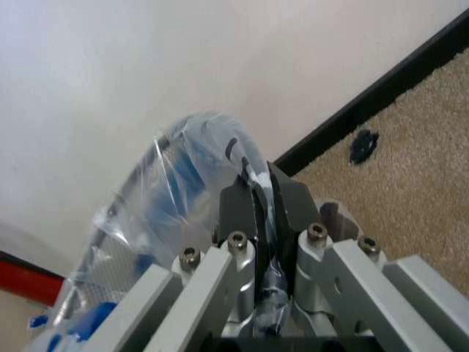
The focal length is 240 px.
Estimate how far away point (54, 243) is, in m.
0.692
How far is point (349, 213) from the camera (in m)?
0.412
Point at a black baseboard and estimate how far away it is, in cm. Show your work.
Location: (450, 40)
Edges: (371, 86), (387, 105)
Size in pixels = √((387 − 371)² + (105 − 86)²) = 25 px
Real size ≈ 4.3 cm
Depth = focal length × real size / size in pixels = 240 × 4.3 / 25 = 41.3 cm
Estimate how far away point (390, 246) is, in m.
0.353
